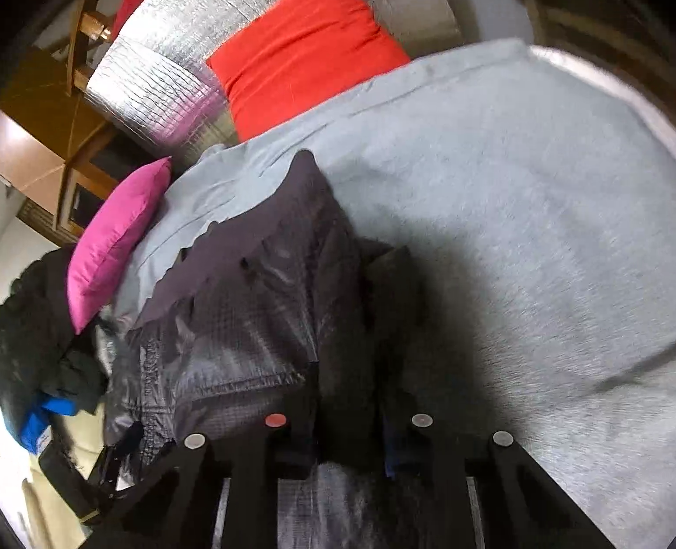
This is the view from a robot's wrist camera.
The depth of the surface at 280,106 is 47.3 cm.
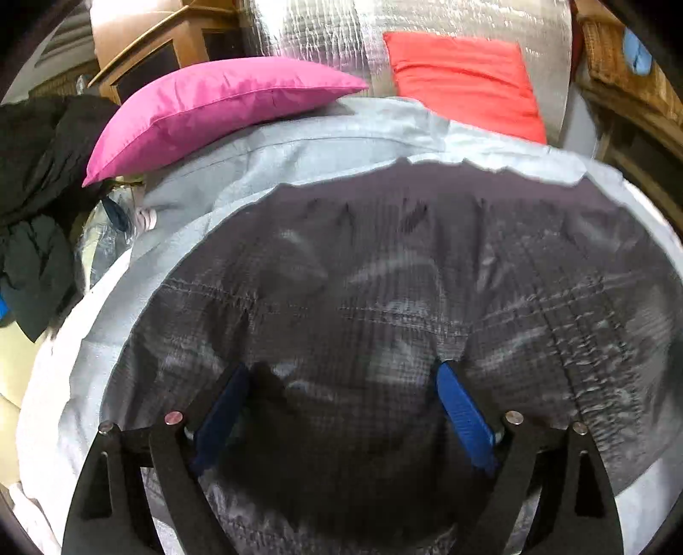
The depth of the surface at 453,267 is 13.7 cm.
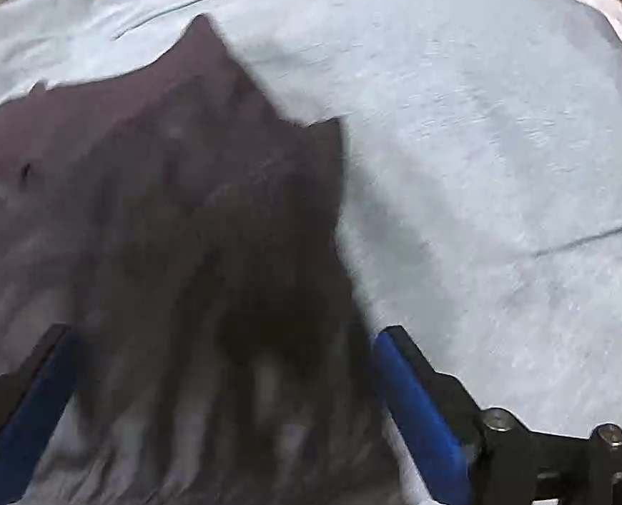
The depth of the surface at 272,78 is 30.2 cm.
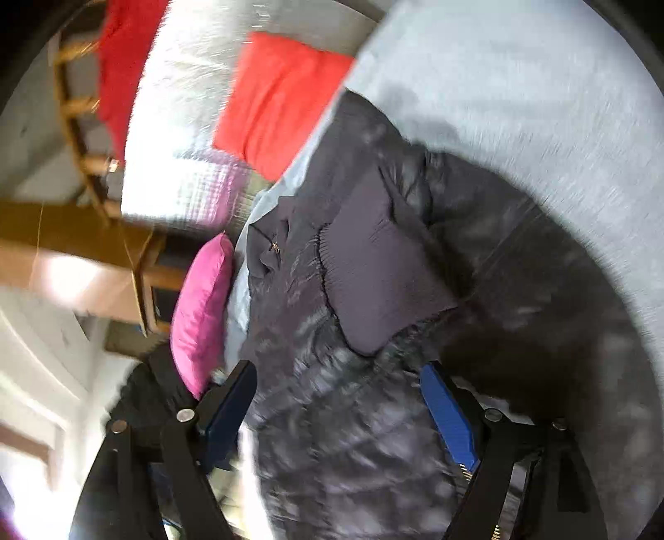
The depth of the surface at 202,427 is 6.5 cm.
